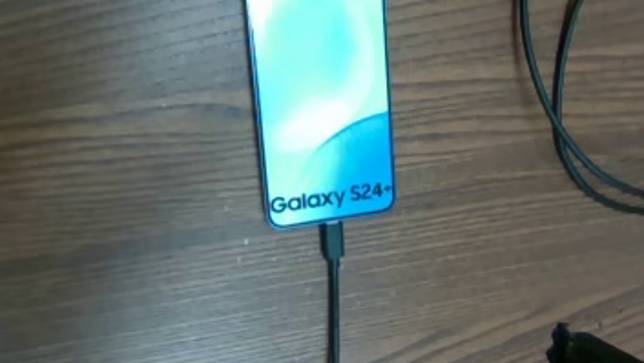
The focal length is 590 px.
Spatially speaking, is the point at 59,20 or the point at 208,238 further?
the point at 208,238

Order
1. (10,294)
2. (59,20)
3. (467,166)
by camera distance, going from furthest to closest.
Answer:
(467,166)
(10,294)
(59,20)

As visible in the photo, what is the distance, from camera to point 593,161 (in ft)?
1.291

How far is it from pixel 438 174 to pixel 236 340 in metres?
0.153

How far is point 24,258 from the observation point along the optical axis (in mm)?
295

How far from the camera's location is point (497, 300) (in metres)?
0.393

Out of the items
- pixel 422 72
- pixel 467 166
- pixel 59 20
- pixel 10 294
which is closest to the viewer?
pixel 59 20

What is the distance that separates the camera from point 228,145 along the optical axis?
31.5cm

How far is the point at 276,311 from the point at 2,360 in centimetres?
14.9

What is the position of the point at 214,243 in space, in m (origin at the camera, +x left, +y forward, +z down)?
(0.060, 0.325, 0.034)

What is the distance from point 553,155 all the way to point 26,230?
310mm

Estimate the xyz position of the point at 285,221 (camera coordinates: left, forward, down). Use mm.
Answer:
(21, 326, 22)

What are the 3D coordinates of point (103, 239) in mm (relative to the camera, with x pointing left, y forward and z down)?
(115, 305, 31)

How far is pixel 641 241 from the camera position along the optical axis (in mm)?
419

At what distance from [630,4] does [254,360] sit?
315 mm

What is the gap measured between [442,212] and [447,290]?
0.169 ft

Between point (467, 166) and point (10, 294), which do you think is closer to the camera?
point (10, 294)

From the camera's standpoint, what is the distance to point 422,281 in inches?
14.66

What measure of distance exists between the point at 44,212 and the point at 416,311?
0.224 meters

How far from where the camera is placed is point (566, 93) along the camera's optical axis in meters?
0.375

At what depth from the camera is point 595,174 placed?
15.30 inches

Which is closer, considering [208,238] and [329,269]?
[208,238]

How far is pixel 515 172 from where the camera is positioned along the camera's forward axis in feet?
1.233
